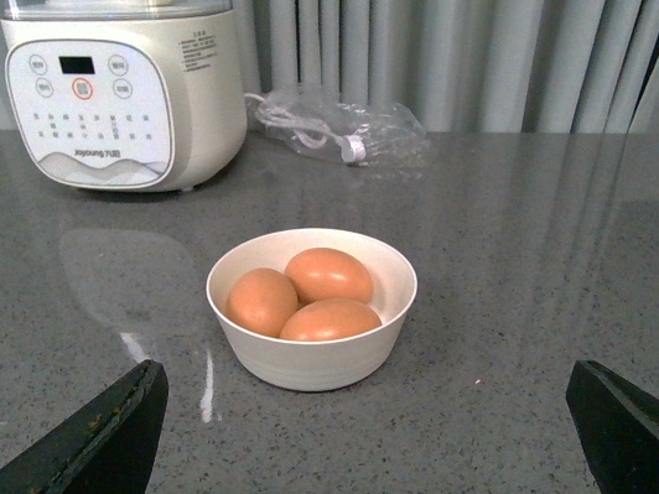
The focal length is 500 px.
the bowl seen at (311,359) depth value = 23 centimeters
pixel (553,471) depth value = 22 centimeters
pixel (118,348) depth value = 29 centimeters
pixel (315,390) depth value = 26 centimeters
